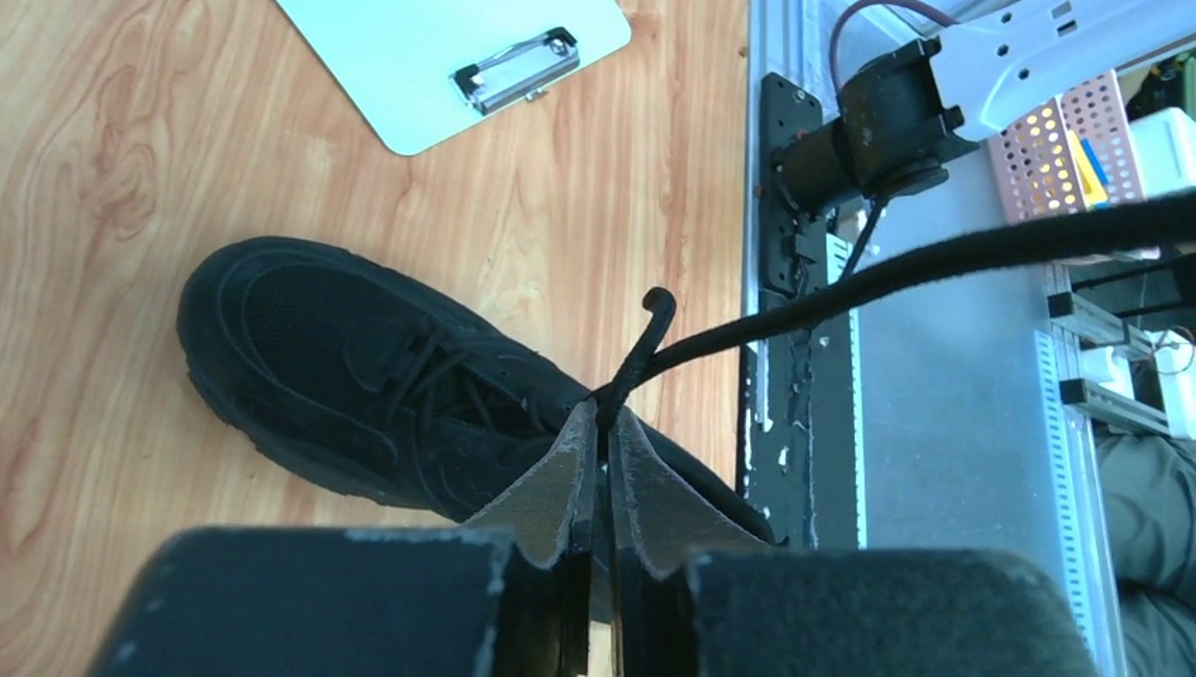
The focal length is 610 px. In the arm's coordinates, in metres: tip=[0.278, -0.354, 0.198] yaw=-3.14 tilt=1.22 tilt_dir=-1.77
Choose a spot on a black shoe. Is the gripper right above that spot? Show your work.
Black shoe: pixel (380, 391)
Spot straight below the gripper: (472, 451)
Offset right in the image ≈ -0.034 m
Offset up in the image ≈ 0.022 m
Image right, in the arm's axes = (cos(yaw), sin(yaw)) = (cos(-3.14), sin(-3.14)) = (-1.000, -0.002)
Image up, in the arm's axes = (-sin(yaw), cos(yaw)) = (0.002, -1.000)
Move = offset right × image right + offset up × image up = -0.034 × (-1.000, -0.002) + 0.022 × (0.002, -1.000) = (0.034, -0.022) m
Target = tip + move = (0.278, -0.354) + (0.034, -0.022) = (0.312, -0.376) m
Distance to move = √(0.034² + (-0.022)²) = 0.040 m
Lined up (within 0.02 m)? 0.040 ≥ 0.02, so no
